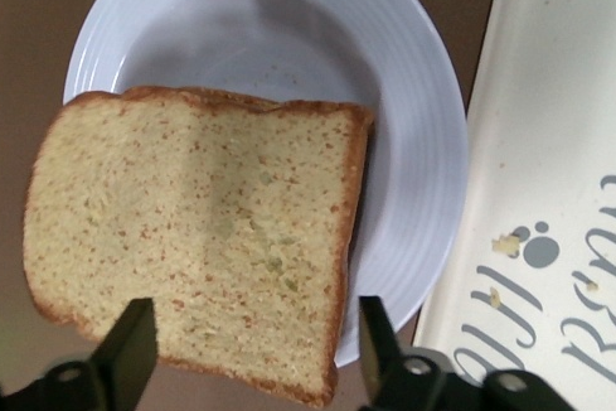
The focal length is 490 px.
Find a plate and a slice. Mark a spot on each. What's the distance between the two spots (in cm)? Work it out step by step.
Plate: at (253, 1), depth ≈ 23.4 cm
Slice: at (205, 201), depth ≈ 19.3 cm
Gap across the image ≈ 9.2 cm
Depth gap = 23.4 - 19.3 = 4.1 cm
Straight-line distance = √(gap across the image² + depth gap²) = √(9.2² + 4.1²) = 10.1 cm
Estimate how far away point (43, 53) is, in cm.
33.1
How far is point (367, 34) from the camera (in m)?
0.205
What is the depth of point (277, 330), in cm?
18.8
